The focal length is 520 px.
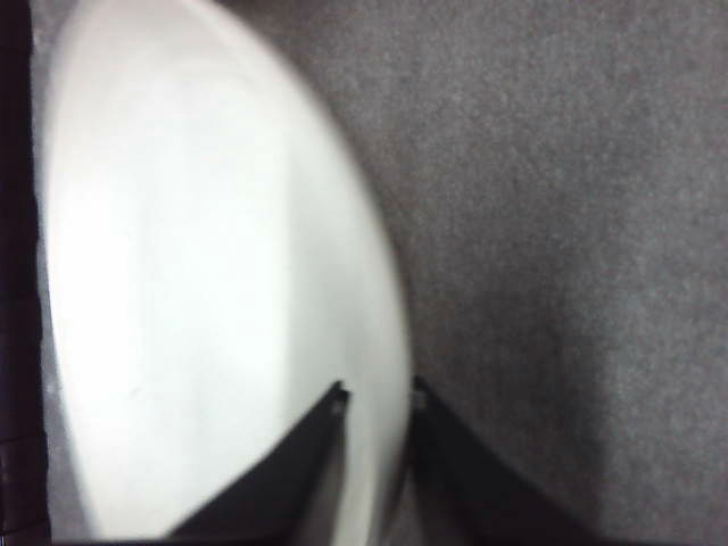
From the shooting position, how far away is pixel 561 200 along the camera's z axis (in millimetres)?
136

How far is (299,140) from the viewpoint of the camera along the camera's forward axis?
0.16 metres

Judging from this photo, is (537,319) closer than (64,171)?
Yes

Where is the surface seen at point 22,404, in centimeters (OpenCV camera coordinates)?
(-18.9, 7.0, 27.4)

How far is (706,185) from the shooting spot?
119 millimetres

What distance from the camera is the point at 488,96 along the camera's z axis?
0.14m

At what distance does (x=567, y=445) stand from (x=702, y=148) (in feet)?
0.27

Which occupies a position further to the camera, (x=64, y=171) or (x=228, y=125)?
(x=64, y=171)

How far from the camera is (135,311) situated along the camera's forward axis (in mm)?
211

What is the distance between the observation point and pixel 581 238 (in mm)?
134

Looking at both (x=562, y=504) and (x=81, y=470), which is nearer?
(x=562, y=504)

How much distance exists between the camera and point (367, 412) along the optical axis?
0.480ft

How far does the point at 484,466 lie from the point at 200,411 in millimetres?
136

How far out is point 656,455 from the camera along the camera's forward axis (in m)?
0.13

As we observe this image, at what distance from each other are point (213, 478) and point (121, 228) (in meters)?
0.10

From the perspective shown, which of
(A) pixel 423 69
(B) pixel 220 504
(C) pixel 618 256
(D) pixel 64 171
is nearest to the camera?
(B) pixel 220 504

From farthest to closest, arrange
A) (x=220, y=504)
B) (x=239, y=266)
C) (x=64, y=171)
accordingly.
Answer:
1. (x=64, y=171)
2. (x=239, y=266)
3. (x=220, y=504)

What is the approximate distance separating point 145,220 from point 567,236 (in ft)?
0.50

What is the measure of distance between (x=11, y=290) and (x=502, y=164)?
25.6 cm

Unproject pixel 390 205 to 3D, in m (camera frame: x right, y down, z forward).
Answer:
(0.004, -0.021, 0.162)

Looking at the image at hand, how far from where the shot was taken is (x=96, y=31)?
193mm

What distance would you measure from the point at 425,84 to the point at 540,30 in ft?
0.11

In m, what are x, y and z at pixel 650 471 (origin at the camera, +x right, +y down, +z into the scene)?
(0.068, 0.050, 0.131)
